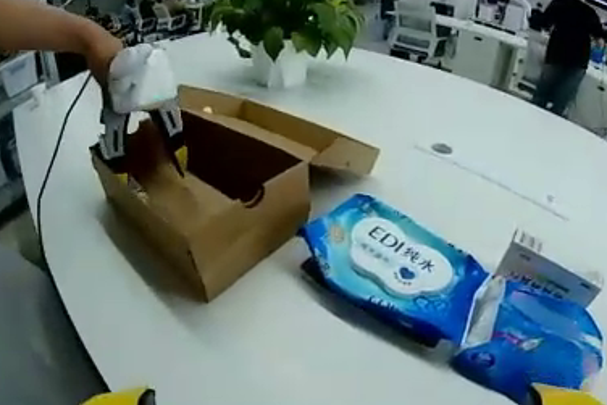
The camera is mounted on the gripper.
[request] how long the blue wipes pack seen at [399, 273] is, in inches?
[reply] 6.8 inches
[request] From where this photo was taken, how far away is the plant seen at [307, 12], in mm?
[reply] 625 millimetres
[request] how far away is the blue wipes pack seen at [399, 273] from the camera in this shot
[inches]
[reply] 12.3 inches
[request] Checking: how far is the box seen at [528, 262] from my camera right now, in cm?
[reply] 31.4 centimetres
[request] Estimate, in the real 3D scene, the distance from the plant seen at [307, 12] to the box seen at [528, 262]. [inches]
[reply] 26.5 inches
